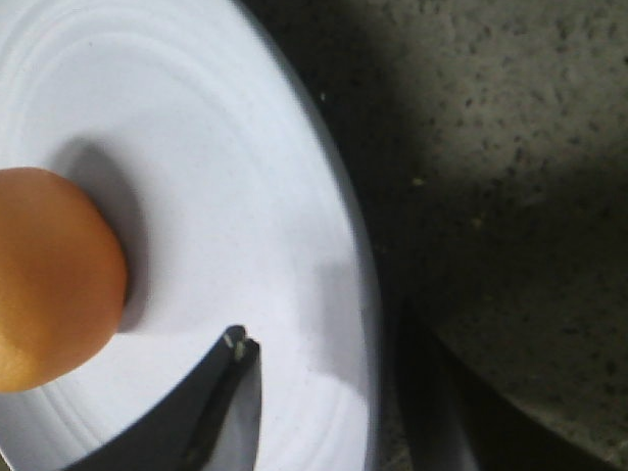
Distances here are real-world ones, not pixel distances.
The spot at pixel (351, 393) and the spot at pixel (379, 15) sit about 9.3 cm from each other.
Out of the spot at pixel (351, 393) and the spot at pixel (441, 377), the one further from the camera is the spot at pixel (351, 393).
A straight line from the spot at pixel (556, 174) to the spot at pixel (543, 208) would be 0.8 cm long.
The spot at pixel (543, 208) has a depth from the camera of 10.7 cm.
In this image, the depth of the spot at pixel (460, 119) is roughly 11.2 cm.
